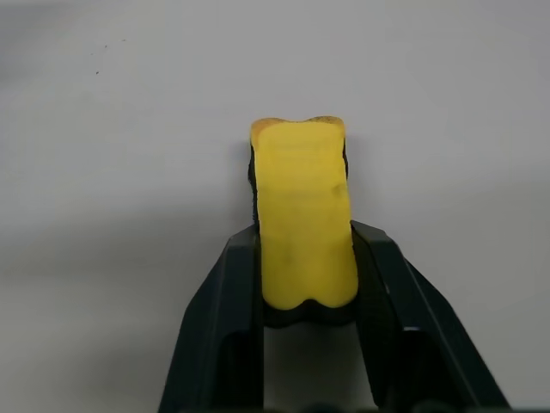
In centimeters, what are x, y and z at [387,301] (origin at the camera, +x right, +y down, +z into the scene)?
(2.3, 1.9, 6.6)

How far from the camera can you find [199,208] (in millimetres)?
118

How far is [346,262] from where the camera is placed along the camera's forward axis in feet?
0.282

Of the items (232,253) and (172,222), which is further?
(172,222)

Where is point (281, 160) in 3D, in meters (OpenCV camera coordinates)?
(0.003, -0.014, 0.101)

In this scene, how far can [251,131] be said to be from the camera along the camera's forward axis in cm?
10.7

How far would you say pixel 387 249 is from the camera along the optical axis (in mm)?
77

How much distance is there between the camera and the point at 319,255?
87mm

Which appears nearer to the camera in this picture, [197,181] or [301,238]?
[301,238]

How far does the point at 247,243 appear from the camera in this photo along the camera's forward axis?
0.080 meters

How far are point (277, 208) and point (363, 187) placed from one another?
0.040 metres

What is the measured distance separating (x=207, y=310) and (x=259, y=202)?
37mm

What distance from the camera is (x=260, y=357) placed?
0.069 meters

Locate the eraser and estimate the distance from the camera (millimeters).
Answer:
(304, 220), 91 millimeters

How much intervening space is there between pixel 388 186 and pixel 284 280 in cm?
5.6

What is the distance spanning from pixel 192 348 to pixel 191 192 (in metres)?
0.070

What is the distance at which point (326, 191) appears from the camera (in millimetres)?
96
